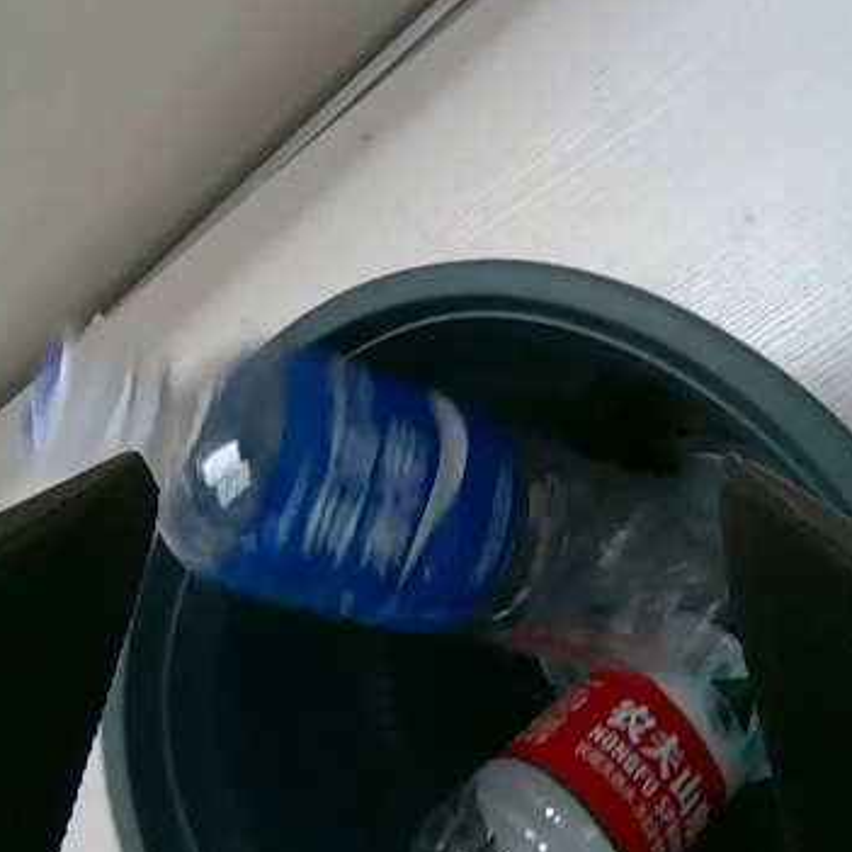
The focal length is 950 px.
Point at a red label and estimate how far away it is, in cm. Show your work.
Pixel: (615, 739)
Endpoints: (562, 696), (688, 844)
Apparent size = sqrt((688 - 562)**2 + (844 - 696)**2) = 194 px
Actual size ~ 5.3 cm
Distance from the camera = focal length * actual size / apparent size = 950 * 5.3 / 194 = 26.0 cm
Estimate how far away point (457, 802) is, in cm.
28.1
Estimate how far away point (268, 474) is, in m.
0.21
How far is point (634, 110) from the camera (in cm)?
48.2
